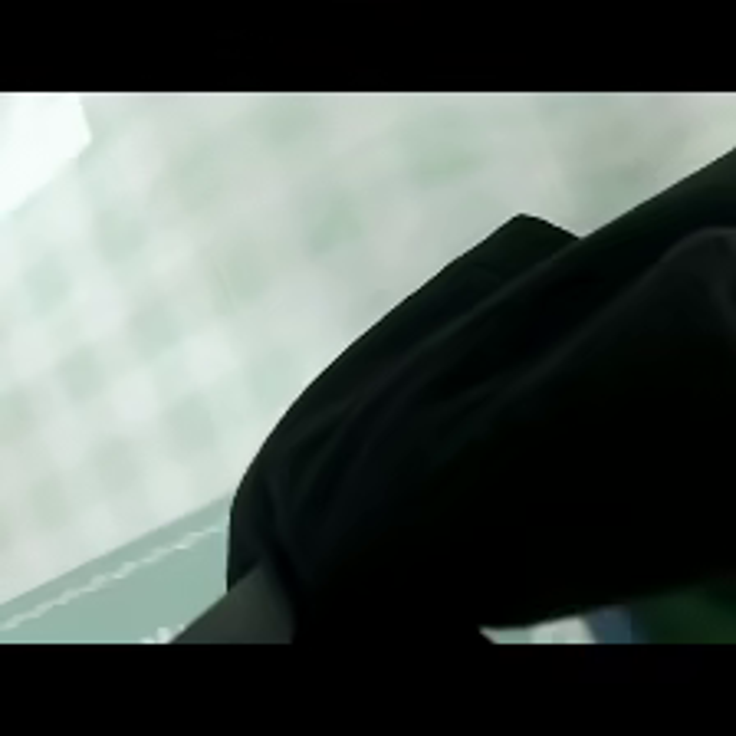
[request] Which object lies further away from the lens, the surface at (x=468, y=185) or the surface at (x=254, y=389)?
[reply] the surface at (x=254, y=389)
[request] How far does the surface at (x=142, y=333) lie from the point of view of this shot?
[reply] ~23.1 inches
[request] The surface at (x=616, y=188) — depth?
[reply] ~17.2 inches
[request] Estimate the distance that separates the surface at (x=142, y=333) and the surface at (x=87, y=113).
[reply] ~7.0 inches
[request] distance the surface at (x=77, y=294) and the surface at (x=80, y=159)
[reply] ~4.1 inches
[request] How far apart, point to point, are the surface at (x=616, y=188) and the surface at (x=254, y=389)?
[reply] ~10.6 inches
